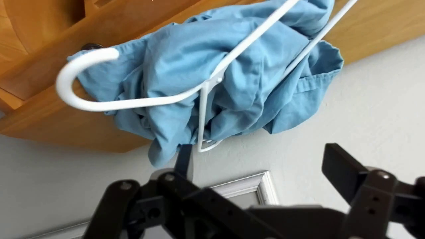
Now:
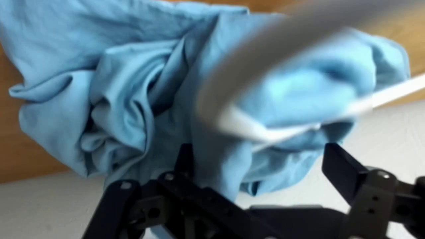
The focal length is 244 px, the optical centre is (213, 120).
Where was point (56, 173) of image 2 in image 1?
hidden
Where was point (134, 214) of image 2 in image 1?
on the gripper
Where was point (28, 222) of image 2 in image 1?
[148, 176]
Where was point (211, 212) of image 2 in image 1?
on the gripper
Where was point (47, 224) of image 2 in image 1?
hidden
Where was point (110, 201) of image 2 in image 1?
on the gripper
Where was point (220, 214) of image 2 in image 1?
on the gripper
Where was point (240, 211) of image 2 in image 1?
on the gripper
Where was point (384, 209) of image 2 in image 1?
on the gripper
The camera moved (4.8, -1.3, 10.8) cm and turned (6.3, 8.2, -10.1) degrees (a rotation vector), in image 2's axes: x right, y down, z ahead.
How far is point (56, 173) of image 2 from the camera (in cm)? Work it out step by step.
Match in image 1: hidden, so can't triangulate
Estimated depth ≈ 38.0 cm
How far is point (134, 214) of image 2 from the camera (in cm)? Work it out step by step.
Match in image 1: it moves with the camera, so can't triangulate
Estimated depth ≈ 10.4 cm
